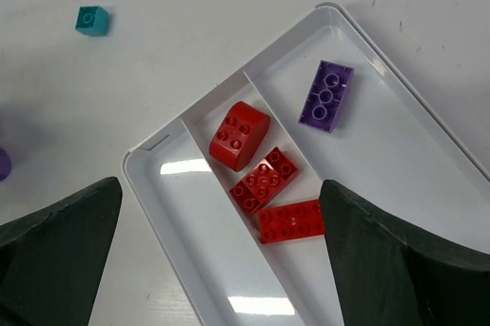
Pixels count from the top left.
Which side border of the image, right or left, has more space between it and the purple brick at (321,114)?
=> left
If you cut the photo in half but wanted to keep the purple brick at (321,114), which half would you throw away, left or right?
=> left
